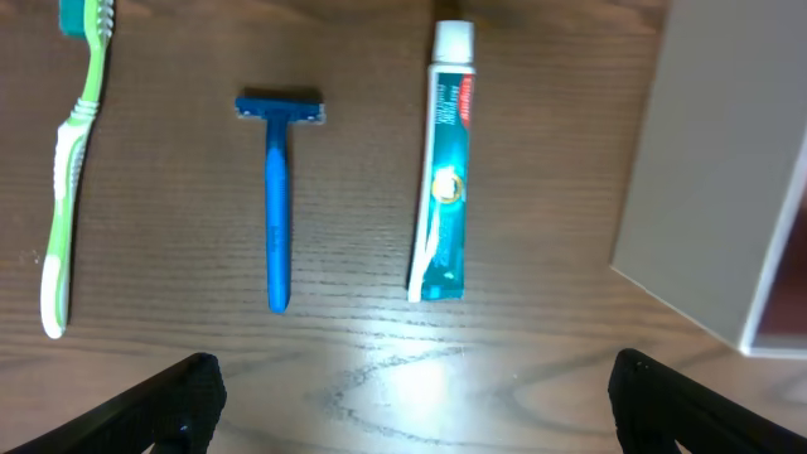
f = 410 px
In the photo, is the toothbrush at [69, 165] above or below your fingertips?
above
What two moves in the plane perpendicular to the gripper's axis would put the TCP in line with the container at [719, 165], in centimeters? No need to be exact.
13 cm right and 2 cm up
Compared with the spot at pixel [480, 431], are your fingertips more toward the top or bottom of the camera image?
top
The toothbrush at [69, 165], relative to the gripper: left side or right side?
left
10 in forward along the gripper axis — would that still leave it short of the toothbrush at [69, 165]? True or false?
false
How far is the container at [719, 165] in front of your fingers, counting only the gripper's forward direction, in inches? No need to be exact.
around 4 in
